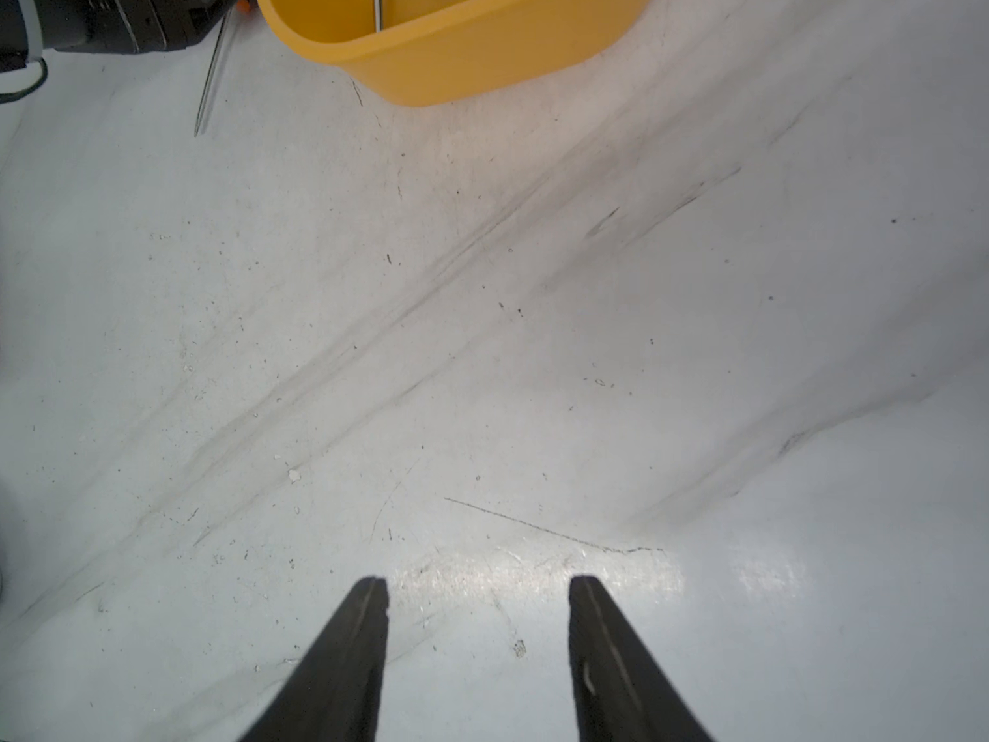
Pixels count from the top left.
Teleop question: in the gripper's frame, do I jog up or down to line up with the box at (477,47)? up
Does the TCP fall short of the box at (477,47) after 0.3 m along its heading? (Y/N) N
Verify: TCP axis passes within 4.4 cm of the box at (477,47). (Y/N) N
